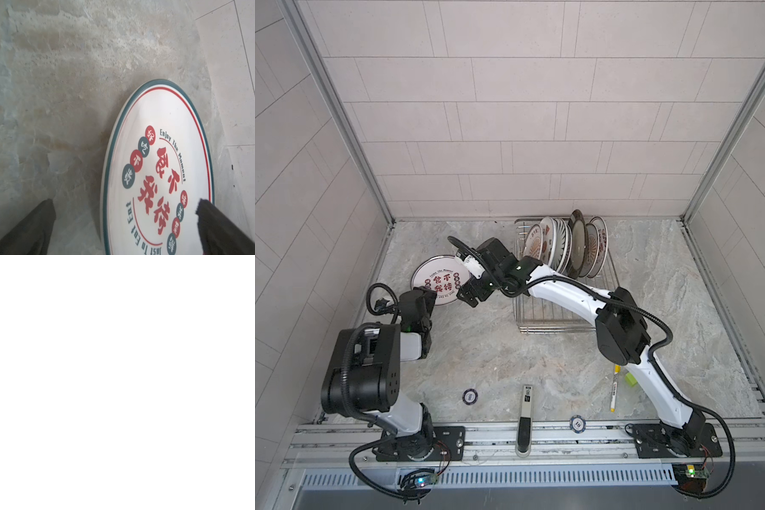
Estimate the left/right move needed to align the gripper with the flat plate at pixel 165,116. Measure in centimetres. Right by 4.7 cm
